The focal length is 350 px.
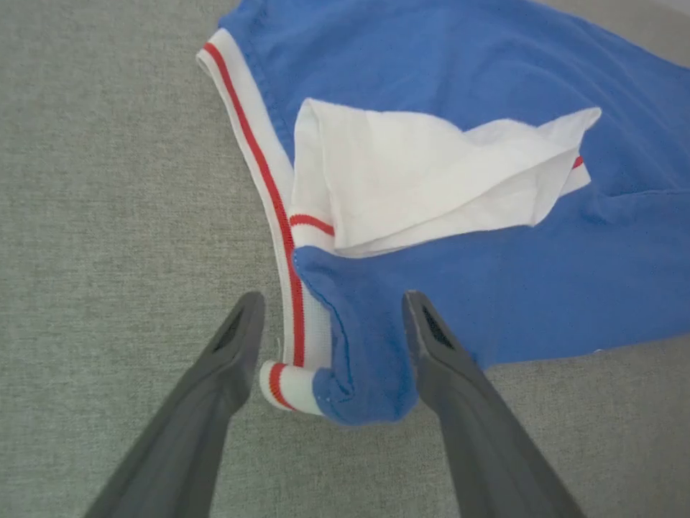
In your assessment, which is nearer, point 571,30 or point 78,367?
point 78,367

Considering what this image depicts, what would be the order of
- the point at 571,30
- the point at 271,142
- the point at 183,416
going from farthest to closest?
1. the point at 571,30
2. the point at 271,142
3. the point at 183,416

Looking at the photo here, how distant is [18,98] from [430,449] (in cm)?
23.6

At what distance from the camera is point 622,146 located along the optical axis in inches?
8.55

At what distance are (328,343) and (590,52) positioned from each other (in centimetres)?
28.7

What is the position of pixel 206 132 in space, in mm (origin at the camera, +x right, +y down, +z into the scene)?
(-63, -57, 162)

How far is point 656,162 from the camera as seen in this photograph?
0.230 metres

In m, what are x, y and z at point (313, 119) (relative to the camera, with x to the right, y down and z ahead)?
(-0.014, -0.061, 0.158)

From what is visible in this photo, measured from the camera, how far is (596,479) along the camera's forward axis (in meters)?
0.176

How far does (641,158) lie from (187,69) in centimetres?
26.9

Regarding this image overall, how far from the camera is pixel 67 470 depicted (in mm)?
121

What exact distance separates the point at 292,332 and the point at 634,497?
214 mm

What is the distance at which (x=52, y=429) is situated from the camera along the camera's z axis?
0.122m

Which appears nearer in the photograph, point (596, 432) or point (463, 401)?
point (463, 401)

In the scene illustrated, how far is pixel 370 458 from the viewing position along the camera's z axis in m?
0.148

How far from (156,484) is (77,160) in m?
0.144

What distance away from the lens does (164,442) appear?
0.060m

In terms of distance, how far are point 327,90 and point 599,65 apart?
0.216 metres

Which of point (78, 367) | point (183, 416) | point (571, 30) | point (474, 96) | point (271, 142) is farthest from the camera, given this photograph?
point (571, 30)

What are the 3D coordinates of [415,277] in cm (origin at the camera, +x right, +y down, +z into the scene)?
(3.1, 0.8, 15.5)

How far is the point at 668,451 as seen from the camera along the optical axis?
19.3 cm

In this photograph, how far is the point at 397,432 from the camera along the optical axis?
0.153 meters

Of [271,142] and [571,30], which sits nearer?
[271,142]
